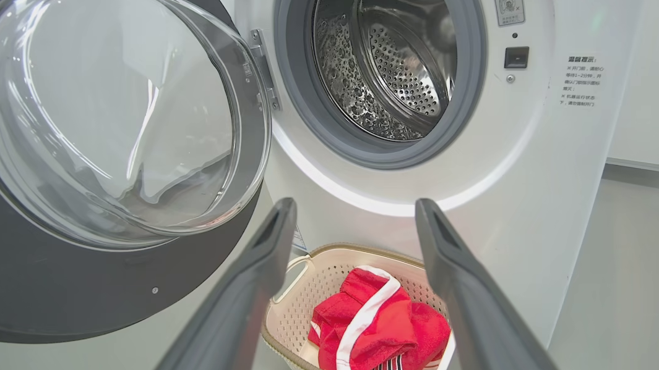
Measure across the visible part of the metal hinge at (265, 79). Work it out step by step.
Real span: about 13.0 cm
Edges: (253, 30), (273, 110)
Span in pixels = sqrt((273 - 253)^2 + (110 - 30)^2) = 82 px
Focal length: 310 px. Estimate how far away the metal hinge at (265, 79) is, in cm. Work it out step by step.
Depth = focal length * real span / span in pixels = 310 * 13.0 / 82 = 49.1 cm
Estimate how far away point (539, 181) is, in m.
0.323
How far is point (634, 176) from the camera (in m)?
0.797
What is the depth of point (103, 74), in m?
0.265
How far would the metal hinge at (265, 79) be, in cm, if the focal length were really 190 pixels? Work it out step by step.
Depth = focal length * real span / span in pixels = 190 * 13.0 / 82 = 30.1 cm
